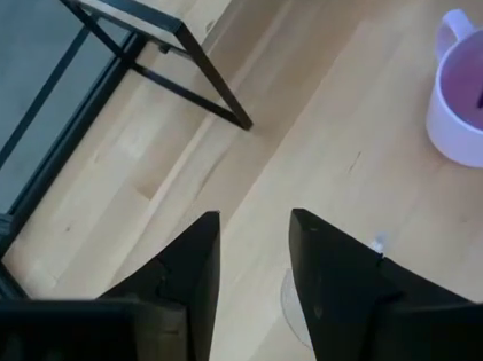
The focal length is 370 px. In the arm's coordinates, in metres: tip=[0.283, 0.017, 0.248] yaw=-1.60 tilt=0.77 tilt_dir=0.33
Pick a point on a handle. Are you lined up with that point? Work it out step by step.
Handle: at (456, 29)
Going straight down, the gripper lands at: (318, 282)
Offset right in the image ≈ 0.126 m
Offset up in the image ≈ 0.174 m
Image right, in the arm's axes = (cos(yaw), sin(yaw)) = (cos(-1.60), sin(-1.60)) = (-0.029, -1.000)
Image up, in the arm's axes = (-sin(yaw), cos(yaw)) = (1.000, -0.029)
Move = offset right * image right + offset up * image up = 0.126 * (-0.029, -1.000) + 0.174 * (1.000, -0.029) = (0.170, -0.131) m
Goal = tip + move = (0.283, 0.017) + (0.170, -0.131) = (0.453, -0.114) m
Distance to move = sqrt(0.170^2 + (-0.131)^2) = 0.215 m
Lined up (within 0.02 m)? 0.215 >= 0.02, so no
